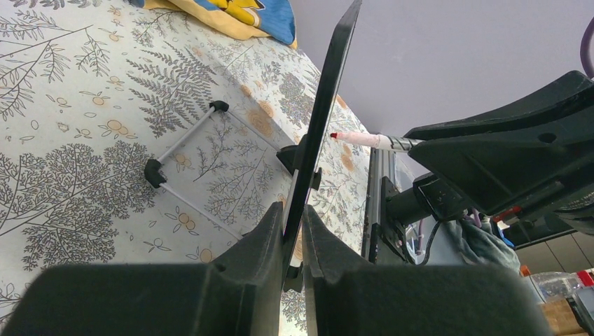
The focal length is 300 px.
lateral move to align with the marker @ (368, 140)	48 mm to the right
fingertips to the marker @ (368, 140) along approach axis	63 mm
